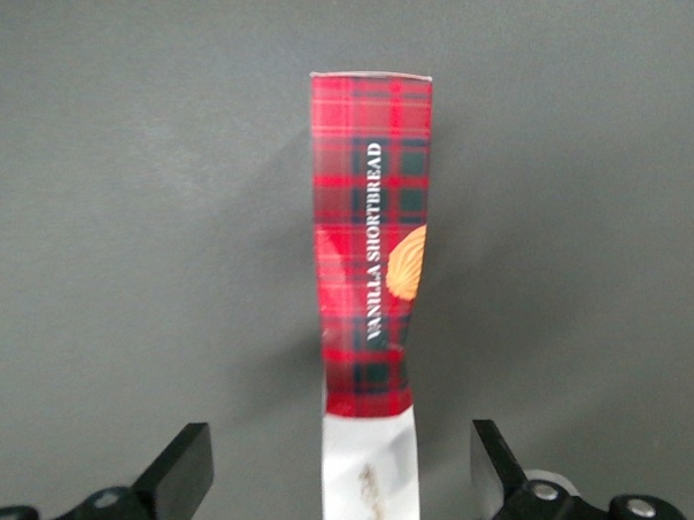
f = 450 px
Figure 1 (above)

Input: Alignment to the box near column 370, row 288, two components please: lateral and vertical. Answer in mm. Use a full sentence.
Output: To point right at the box near column 370, row 288, I need to shift 12 millimeters right and 50 millimeters up.
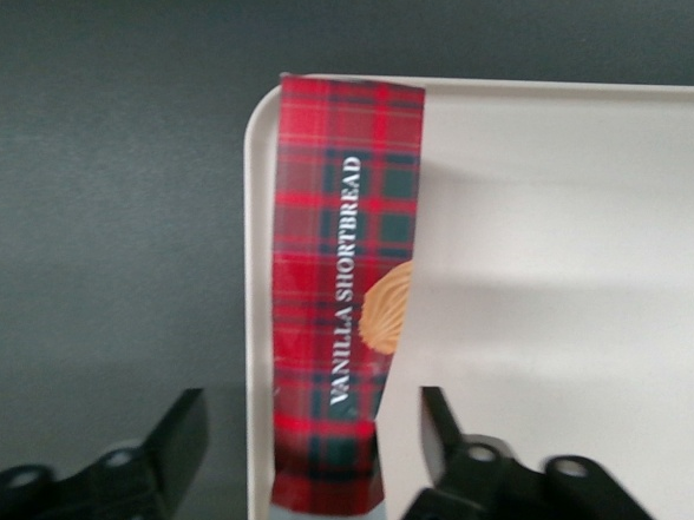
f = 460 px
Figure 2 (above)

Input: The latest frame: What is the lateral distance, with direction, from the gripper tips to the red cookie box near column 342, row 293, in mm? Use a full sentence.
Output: Relative to the jaws, the side-to-side position of the red cookie box near column 342, row 293 is 12 millimeters right.
